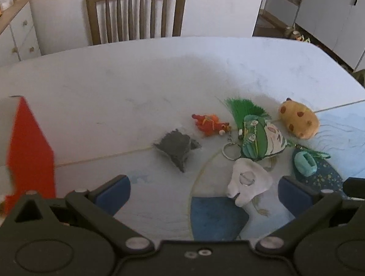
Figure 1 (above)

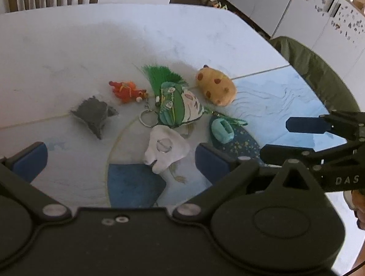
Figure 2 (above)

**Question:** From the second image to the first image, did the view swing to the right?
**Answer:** no

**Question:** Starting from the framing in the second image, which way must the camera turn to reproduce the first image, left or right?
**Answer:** left

